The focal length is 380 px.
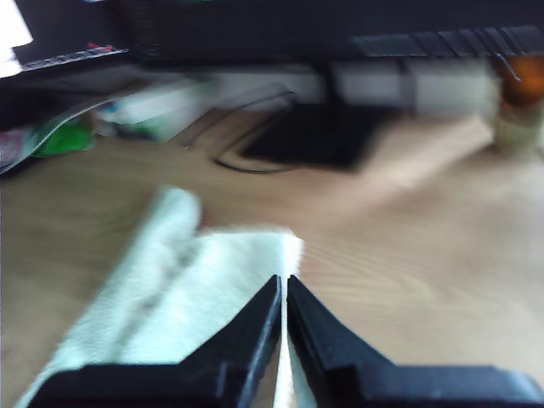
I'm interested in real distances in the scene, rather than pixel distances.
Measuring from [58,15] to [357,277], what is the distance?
0.527 m

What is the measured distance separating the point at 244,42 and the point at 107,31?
21.6 cm

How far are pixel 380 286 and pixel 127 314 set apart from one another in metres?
0.207

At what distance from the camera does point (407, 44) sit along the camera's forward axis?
0.406 metres

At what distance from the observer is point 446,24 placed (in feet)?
1.232

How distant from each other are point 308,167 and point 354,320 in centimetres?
22.0

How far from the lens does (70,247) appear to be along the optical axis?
0.431 m

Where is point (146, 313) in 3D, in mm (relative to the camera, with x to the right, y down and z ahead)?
(-108, 88, 318)

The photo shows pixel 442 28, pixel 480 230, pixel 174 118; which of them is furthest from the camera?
pixel 174 118

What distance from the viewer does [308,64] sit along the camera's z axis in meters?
0.508

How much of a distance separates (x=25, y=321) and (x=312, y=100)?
472 mm

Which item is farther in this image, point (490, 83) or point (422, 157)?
point (490, 83)

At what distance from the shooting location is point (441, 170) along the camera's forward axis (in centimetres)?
39.7

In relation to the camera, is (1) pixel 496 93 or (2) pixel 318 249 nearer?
(2) pixel 318 249

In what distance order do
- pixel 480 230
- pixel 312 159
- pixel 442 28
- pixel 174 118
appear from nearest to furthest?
pixel 480 230
pixel 442 28
pixel 312 159
pixel 174 118

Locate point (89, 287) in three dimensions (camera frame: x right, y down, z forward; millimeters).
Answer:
(-177, 77, 364)

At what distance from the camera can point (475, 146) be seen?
0.417 m

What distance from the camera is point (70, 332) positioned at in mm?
317

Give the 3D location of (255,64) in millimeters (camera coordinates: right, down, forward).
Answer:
(-29, -187, 507)

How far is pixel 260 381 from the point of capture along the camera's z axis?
84 millimetres

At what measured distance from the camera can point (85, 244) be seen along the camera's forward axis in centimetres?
42.9

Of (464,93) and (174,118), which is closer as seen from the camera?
(464,93)

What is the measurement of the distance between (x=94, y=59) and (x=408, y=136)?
45.1 cm
